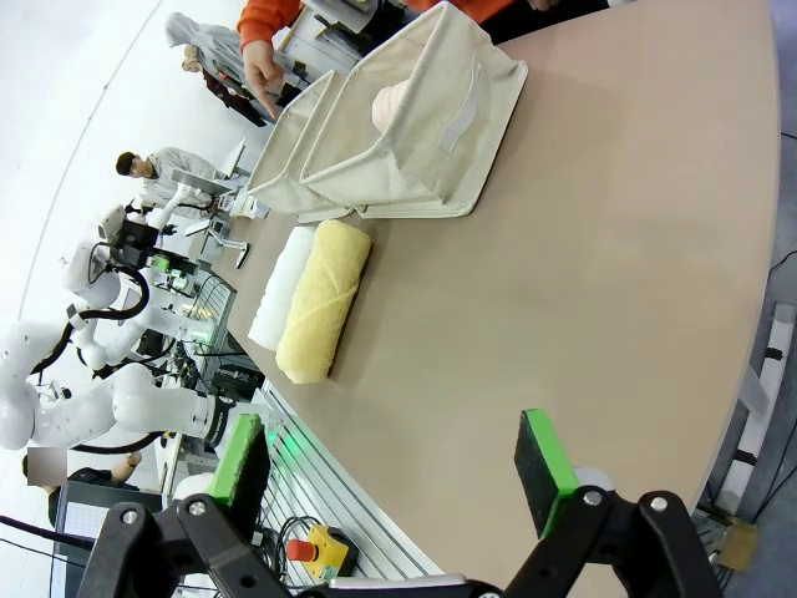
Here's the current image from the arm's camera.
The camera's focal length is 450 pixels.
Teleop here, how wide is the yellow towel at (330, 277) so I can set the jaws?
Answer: ~0.078m
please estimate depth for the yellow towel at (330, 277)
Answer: ~0.591m
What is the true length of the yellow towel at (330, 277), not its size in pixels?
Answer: ~0.221m
